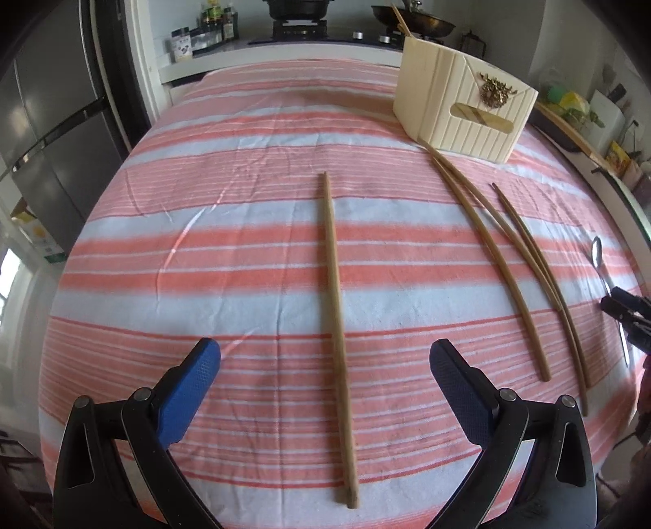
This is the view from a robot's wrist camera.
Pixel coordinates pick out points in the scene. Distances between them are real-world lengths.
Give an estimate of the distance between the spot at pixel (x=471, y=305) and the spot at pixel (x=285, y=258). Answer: 125 millimeters
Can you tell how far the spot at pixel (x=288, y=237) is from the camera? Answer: 165 millimeters
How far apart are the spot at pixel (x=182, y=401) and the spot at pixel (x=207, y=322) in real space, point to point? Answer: 64 millimeters
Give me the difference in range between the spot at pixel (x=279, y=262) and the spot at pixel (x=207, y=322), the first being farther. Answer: 24 millimeters
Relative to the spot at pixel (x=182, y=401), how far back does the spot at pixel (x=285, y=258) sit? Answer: 86 millimeters
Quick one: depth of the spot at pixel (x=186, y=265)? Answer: 149 millimeters
